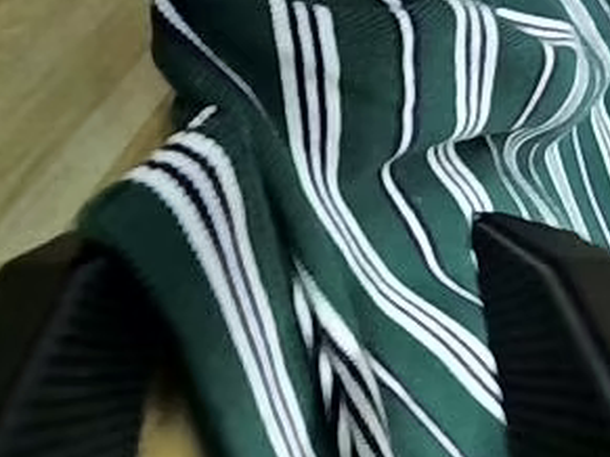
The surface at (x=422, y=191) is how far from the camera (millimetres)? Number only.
139
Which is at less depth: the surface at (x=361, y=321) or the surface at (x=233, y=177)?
surface at (x=233, y=177)
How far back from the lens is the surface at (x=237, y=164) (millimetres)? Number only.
98
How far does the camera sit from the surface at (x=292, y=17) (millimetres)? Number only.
108
